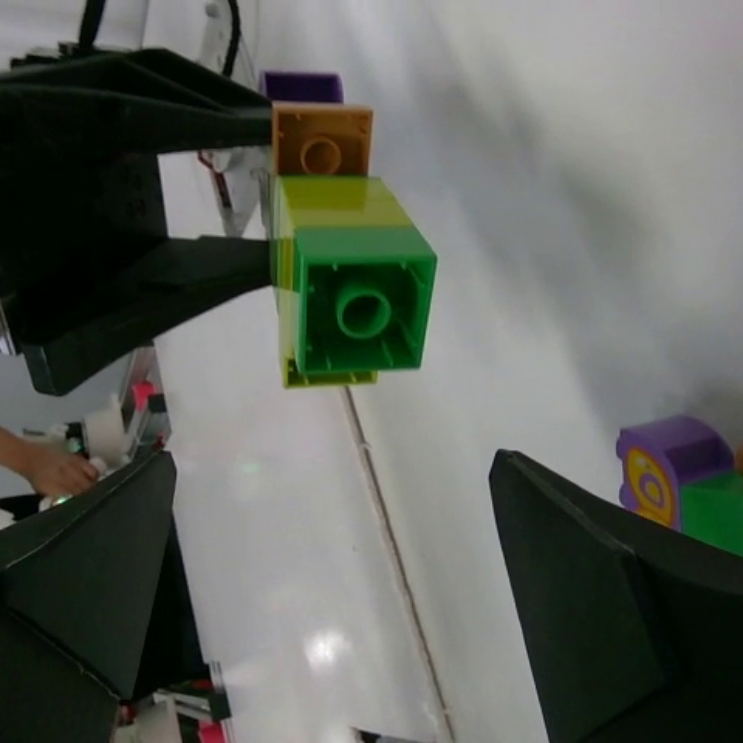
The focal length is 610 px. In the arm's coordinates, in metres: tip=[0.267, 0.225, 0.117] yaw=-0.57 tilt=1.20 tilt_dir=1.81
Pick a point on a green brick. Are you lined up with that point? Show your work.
Green brick: at (714, 503)
Going straight down, the gripper lands at: (666, 410)
Offset right in the picture ≈ 0.035 m
Offset up in the picture ≈ -0.018 m
Picture right, in the arm's axes = (cos(yaw), sin(yaw)) = (cos(-0.57), sin(-0.57)) = (0.842, -0.540)
Picture up, in the arm's axes = (-sin(yaw), cos(yaw)) = (0.540, 0.842)
Move = offset right × picture right + offset up × picture up = 0.035 × (0.842, -0.540) + (-0.018) × (0.540, 0.842) = (0.020, -0.034) m
Target = tip + move = (0.267, 0.225) + (0.020, -0.034) = (0.287, 0.191) m
Distance to move = √(0.020² + (-0.034)²) = 0.039 m
Lined up (within 0.02 m)? 0.039 ≥ 0.02, so no
